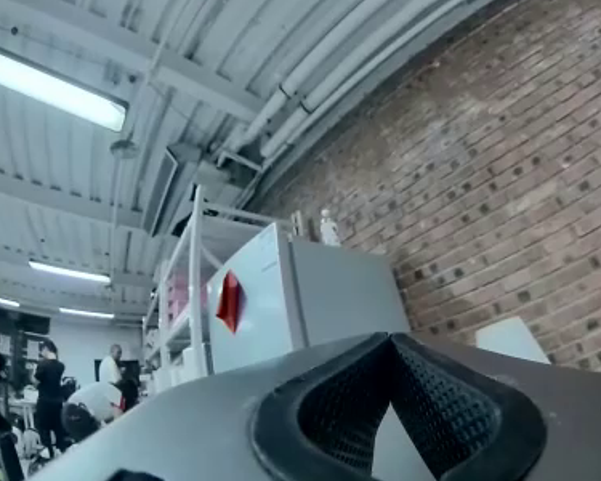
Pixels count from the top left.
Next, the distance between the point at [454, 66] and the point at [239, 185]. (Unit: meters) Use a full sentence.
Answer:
The direct distance between the point at [454, 66] and the point at [239, 185] works out to 1.753 m.
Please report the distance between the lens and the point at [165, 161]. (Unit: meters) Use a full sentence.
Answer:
From the viewpoint of this photo, the point at [165, 161] is 1.826 m away.
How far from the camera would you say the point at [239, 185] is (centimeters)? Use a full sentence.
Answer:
From the viewpoint of this photo, the point at [239, 185] is 203.7 cm away.
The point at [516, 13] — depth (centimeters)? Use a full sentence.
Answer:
The point at [516, 13] lies at roughly 55.1 cm from the camera.
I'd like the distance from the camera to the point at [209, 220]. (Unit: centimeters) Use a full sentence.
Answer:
The point at [209, 220] lies at roughly 118.4 cm from the camera.
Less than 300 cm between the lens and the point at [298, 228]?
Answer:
yes
